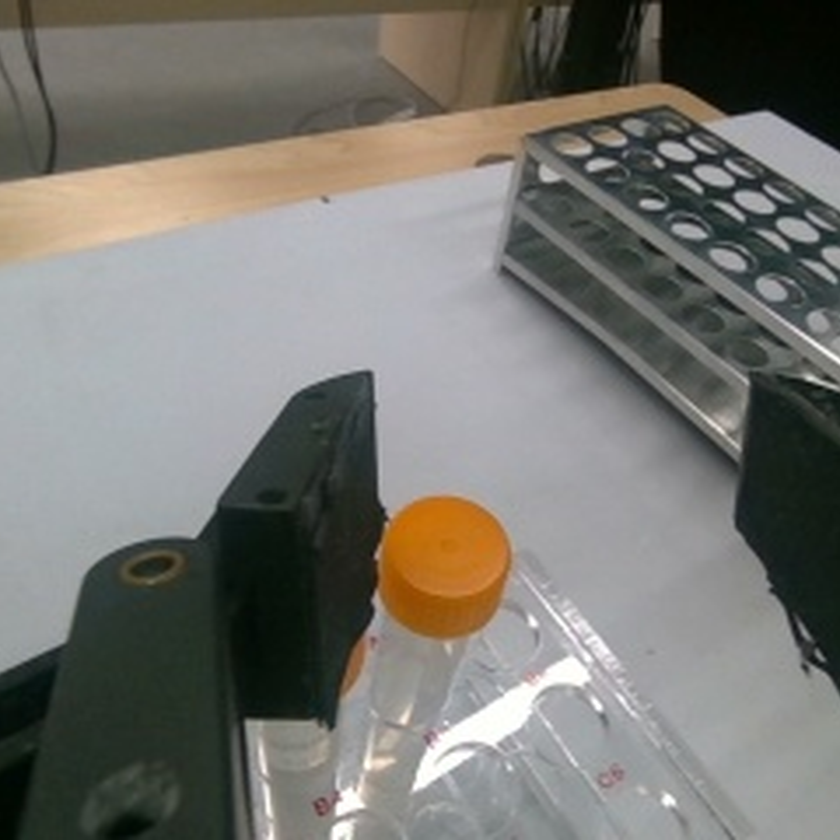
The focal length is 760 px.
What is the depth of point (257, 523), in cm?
6.9
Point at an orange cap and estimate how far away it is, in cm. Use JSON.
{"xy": [442, 551], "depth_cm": 11.9}
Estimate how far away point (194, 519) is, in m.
0.256
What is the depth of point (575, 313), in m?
0.350
